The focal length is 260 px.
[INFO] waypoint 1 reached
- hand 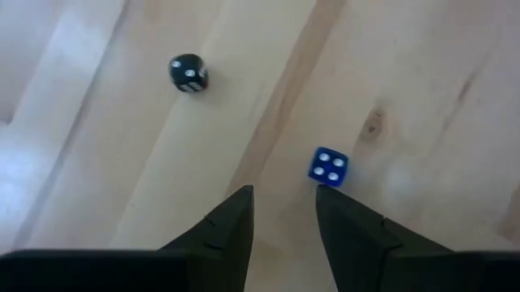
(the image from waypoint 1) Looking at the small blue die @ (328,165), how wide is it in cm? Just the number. 1.4
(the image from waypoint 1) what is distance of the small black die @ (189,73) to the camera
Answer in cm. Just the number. 11.7
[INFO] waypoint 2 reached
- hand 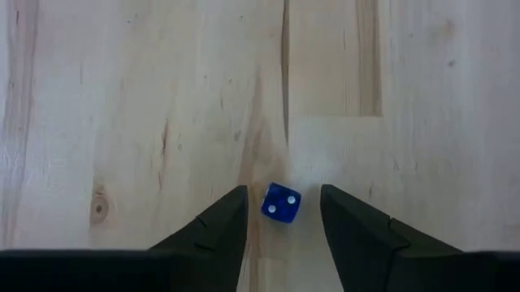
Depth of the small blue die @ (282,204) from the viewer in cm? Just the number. 11.2
